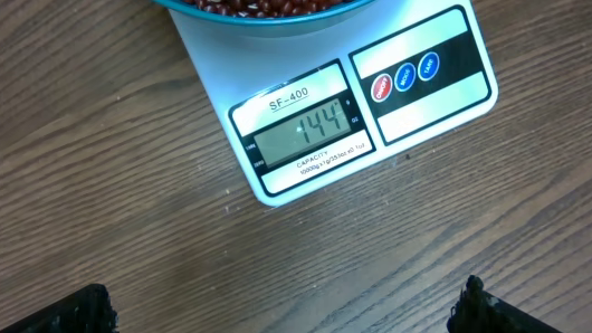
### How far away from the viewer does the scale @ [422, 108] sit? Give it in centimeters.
approximately 20.8cm

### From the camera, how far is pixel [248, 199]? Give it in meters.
approximately 0.224m

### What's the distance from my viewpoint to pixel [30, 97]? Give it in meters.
approximately 0.220m

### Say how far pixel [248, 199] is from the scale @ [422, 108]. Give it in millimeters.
approximately 116mm

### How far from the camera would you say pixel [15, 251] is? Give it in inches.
approximately 8.7in

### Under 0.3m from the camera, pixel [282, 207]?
yes

